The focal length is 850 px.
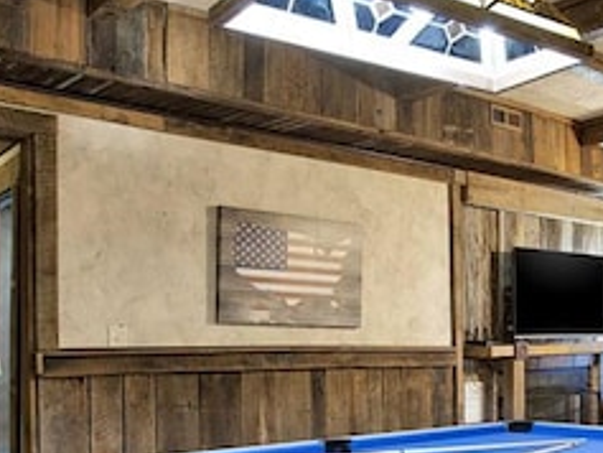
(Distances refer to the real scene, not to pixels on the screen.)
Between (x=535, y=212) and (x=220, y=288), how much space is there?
2624 mm

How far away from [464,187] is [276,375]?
186cm

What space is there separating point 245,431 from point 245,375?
0.30m

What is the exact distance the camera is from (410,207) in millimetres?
5323

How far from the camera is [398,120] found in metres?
4.86

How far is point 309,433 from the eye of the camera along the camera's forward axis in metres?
4.72

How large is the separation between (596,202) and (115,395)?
400 centimetres

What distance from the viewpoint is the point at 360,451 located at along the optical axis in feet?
10.2

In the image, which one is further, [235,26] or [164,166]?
[164,166]

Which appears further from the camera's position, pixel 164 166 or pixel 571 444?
pixel 164 166

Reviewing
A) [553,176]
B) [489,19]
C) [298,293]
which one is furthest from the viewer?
[553,176]

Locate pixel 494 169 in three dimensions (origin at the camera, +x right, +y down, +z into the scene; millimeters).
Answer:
(1301, -391, 5670)

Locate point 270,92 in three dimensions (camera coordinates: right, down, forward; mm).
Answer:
(-119, -639, 4427)

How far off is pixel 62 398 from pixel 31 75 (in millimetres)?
1428

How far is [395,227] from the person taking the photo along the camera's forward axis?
17.2ft

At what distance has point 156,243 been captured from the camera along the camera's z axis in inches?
174

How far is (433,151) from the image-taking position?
5.20 metres

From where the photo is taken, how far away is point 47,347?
13.5ft

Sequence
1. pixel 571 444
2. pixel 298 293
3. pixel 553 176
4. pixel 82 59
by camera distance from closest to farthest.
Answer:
pixel 571 444
pixel 82 59
pixel 298 293
pixel 553 176

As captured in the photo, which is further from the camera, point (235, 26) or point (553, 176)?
point (553, 176)

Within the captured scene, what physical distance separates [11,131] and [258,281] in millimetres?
1303

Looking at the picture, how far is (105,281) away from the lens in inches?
169

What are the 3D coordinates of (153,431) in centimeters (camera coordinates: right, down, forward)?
(-71, 102, 434)
